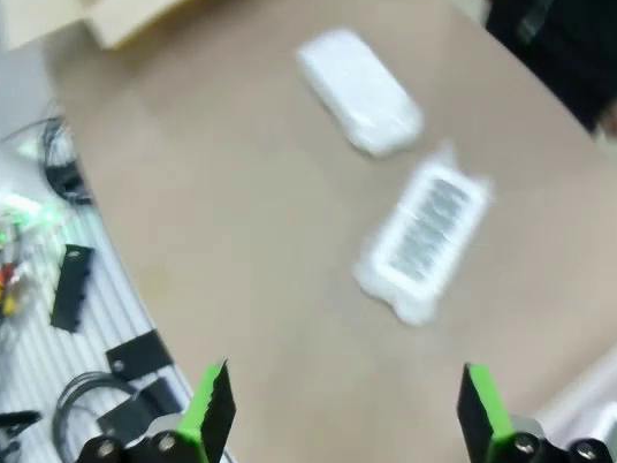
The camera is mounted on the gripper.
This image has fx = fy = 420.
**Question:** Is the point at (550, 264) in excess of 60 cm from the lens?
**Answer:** No.

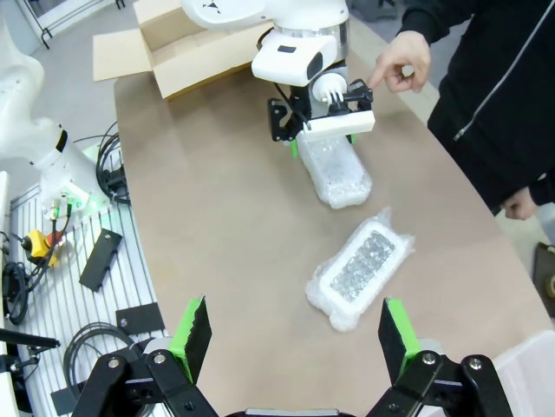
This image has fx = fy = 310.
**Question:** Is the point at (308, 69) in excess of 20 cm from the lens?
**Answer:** Yes.

